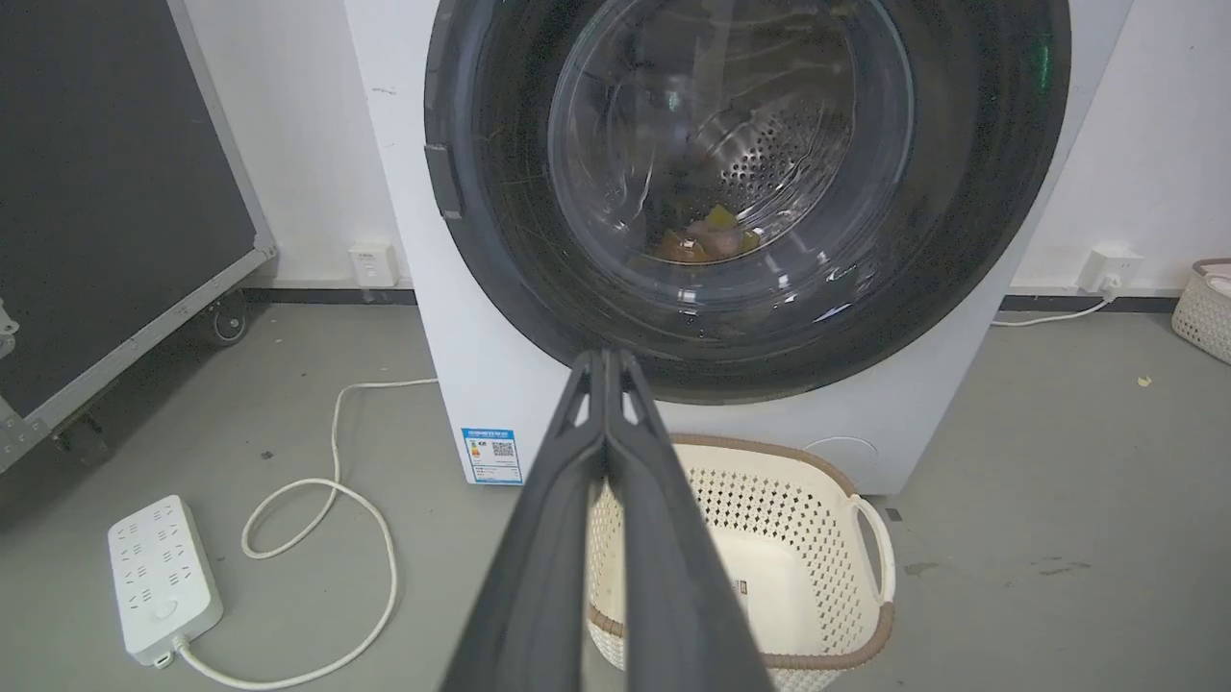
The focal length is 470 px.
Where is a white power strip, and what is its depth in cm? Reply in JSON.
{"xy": [168, 602], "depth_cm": 53.6}
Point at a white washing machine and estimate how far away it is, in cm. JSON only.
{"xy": [728, 185], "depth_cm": 45.3}
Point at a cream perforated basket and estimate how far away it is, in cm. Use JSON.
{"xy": [780, 503], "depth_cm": 59.1}
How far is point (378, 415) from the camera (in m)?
0.839
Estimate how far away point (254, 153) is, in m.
0.974
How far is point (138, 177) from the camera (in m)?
0.752
